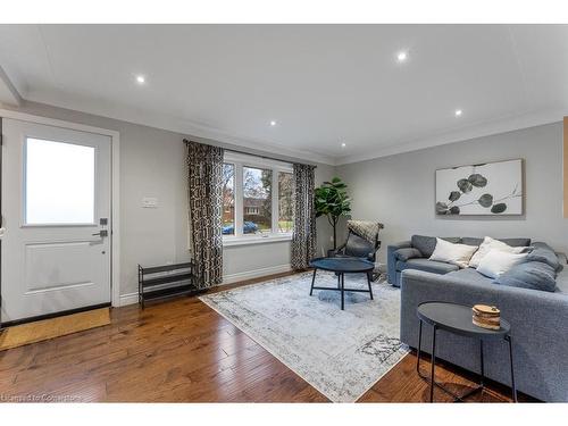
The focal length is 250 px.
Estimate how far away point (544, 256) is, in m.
2.389
